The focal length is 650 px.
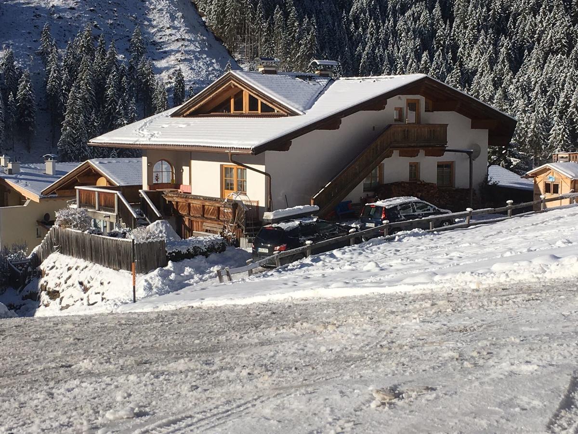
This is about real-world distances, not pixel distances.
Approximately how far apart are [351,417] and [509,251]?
11606 millimetres

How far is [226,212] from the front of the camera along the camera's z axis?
84.5 feet

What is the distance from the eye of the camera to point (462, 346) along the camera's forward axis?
7.77 metres

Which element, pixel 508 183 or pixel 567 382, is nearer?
pixel 567 382

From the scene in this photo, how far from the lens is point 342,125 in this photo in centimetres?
2827

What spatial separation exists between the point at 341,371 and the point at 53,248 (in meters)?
20.9

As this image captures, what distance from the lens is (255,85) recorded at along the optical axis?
29.2 metres

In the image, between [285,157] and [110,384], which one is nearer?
[110,384]

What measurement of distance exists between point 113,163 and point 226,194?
9.10 m

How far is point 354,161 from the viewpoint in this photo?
26.7 m

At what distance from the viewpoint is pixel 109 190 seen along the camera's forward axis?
29.0 meters

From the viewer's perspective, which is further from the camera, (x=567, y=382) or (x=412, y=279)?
(x=412, y=279)

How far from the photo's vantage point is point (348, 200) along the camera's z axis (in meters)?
27.8

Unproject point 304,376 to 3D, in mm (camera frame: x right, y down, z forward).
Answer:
(171, 1736, 7137)

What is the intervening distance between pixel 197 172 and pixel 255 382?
75.6 ft

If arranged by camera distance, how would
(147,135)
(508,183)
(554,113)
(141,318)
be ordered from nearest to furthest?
(141,318) → (147,135) → (508,183) → (554,113)

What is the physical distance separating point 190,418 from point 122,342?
13.2 ft

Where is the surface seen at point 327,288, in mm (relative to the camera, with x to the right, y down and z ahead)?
(809, 1483, 13656)

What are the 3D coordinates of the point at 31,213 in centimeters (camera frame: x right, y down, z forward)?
(-1377, -19, 3500)

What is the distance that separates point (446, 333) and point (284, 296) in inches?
216

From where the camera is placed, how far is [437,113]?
31.8 m

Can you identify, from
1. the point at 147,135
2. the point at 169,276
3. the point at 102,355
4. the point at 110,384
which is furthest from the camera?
the point at 147,135

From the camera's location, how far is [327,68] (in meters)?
35.8
